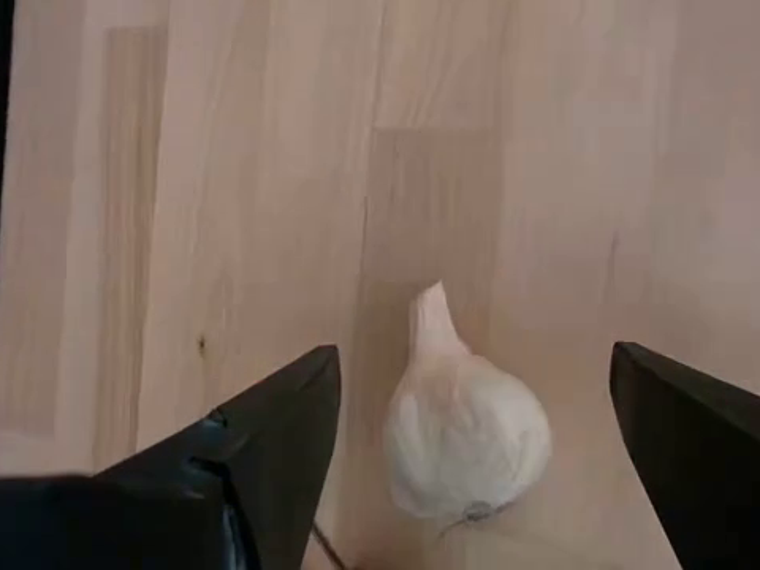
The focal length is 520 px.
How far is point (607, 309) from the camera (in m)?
0.16
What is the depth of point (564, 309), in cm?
15.9
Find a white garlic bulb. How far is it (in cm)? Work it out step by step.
Position in the image: (469, 433)
Edges: (388, 463), (499, 370)
Apparent span = √((499 − 388)² + (463 − 370)²) = 145 px
Real span ≈ 3.8 cm
Depth = focal length × real span / apparent span = 520 × 3.8 / 145 = 13.6 cm
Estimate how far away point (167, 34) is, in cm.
20.7
